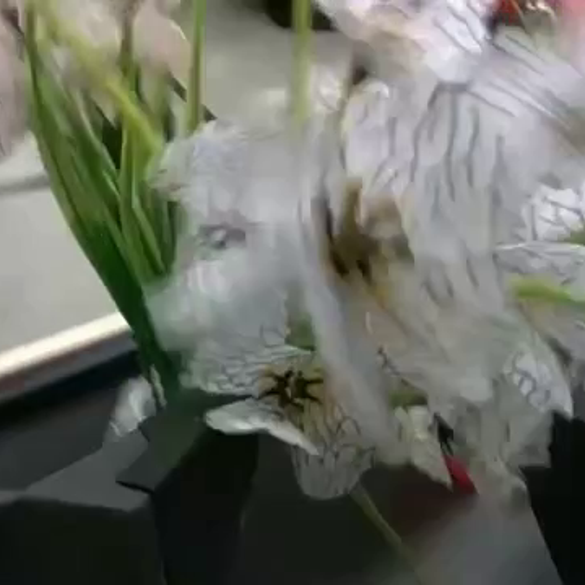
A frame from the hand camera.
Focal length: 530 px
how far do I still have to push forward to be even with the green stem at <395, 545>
Still 16.5 cm.
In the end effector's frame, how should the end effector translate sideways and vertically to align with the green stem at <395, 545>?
It's 2.5 cm right and 20.9 cm down.
